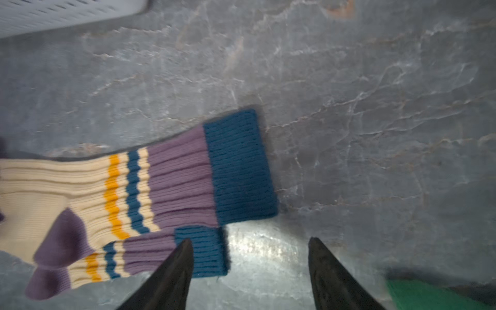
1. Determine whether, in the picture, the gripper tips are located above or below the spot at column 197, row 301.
In the picture, the gripper tips are above the spot at column 197, row 301.
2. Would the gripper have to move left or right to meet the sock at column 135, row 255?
My answer: left.
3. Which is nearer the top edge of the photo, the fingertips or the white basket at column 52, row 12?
The white basket at column 52, row 12 is closer to the top edge than the fingertips.
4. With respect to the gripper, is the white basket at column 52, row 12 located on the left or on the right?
Should be left.
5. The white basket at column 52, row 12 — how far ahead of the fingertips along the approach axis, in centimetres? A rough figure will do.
10 centimetres or so.
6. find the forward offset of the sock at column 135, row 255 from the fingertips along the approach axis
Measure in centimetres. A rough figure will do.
Still 4 centimetres.
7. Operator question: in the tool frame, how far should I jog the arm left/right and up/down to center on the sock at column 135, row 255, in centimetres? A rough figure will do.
Shift 10 centimetres left and 6 centimetres down.
